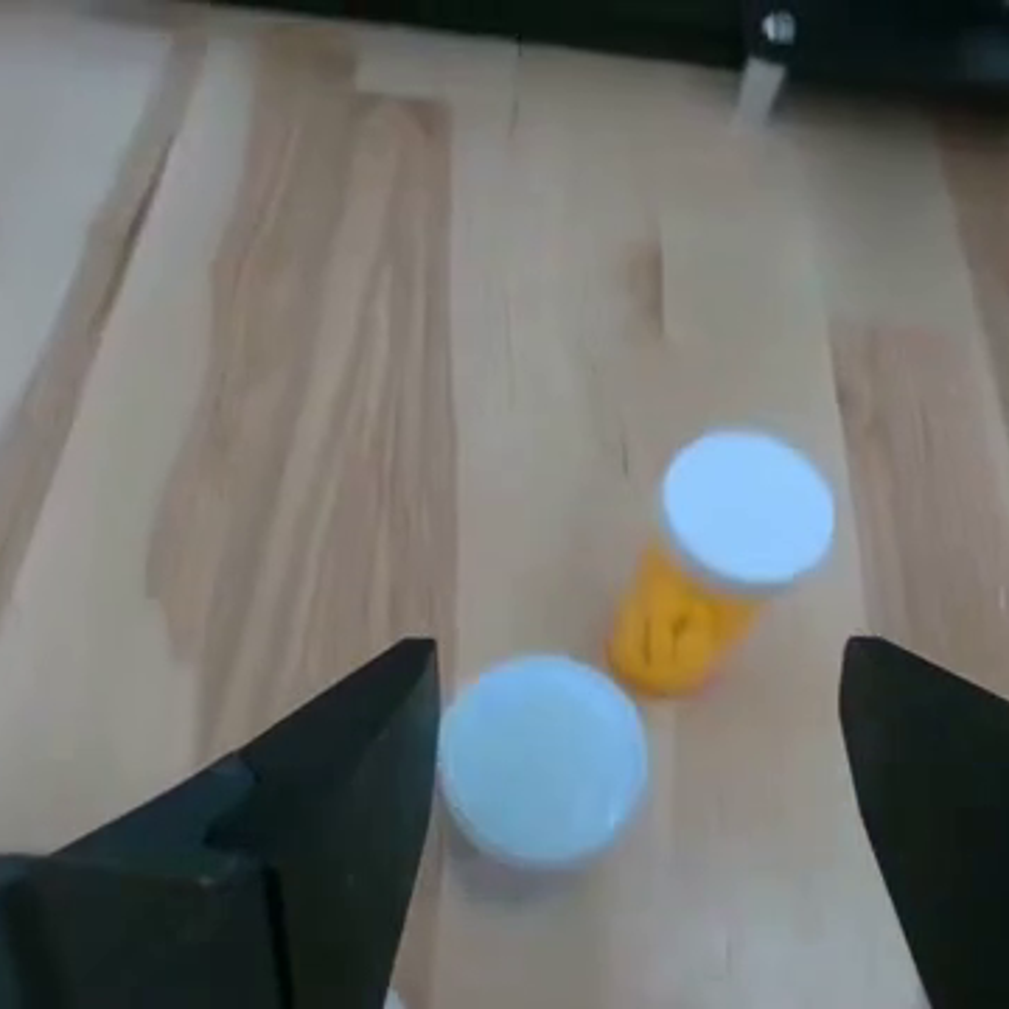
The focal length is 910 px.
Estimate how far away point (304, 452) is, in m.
0.203
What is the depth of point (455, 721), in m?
0.116
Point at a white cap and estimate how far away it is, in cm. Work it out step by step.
Position in the image: (545, 744)
Edges: (542, 657), (542, 867)
Apparent size = 867 − 657 = 210 px
Real size ≈ 2.6 cm
Depth = focal length × real size ÷ apparent size = 910 × 2.6 ÷ 210 = 11.3 cm
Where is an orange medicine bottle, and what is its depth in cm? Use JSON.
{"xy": [744, 491], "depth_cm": 13.7}
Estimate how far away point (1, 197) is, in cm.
22.9
